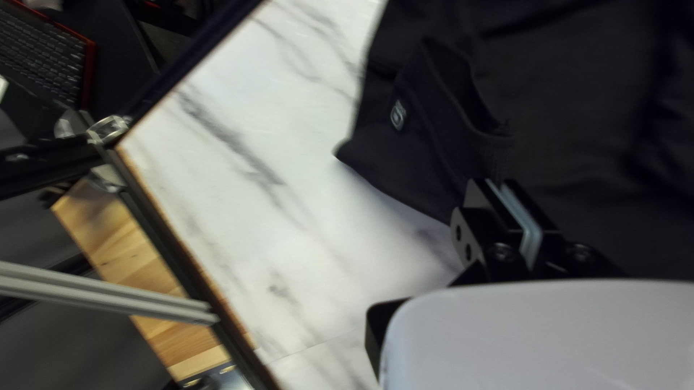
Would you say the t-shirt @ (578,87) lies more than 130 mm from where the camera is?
Yes.
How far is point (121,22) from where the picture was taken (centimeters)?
59.7 cm.
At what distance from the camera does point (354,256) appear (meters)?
0.370 m.
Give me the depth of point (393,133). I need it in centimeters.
29.3 cm.
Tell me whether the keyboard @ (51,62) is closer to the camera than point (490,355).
No.
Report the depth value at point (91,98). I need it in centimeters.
66.2 cm.
